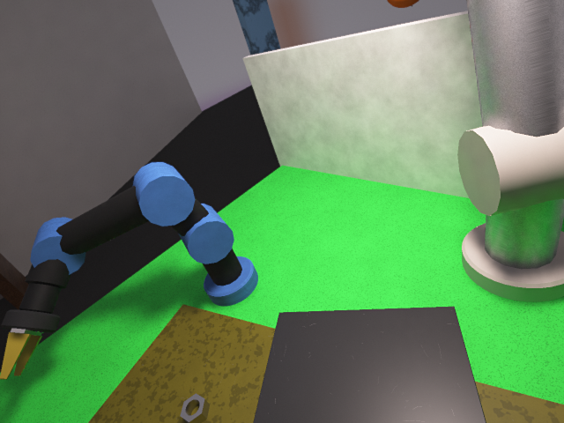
(1) If you measured from the camera, would the spot at pixel <389, 98> or the nut at <191, 405> be closer? Format: JSON
Solution: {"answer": "nut at <191, 405>"}
(2) Which is nearest the camera out of the spot at pixel <263, 70> and the spot at pixel <53, 286>? Format: JSON
Solution: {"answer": "spot at pixel <53, 286>"}
(3) Work out which of the spot at pixel <297, 316> and the spot at pixel <195, 330> is closer to the camera. Format: JSON
Solution: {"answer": "spot at pixel <297, 316>"}
(4) Compute the depth of the spot at pixel <513, 273> in camera coordinates. (Unit: centimetres) Format: JSON
Solution: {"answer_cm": 43}
(5) What's the depth of the spot at pixel <365, 66> in this frame (centimetres)? Format: JSON
Solution: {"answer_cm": 63}
(6) Checking: how far is the spot at pixel <389, 98> from the spot at pixel <365, 66> (centimetres)? Format: JSON
Solution: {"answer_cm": 8}
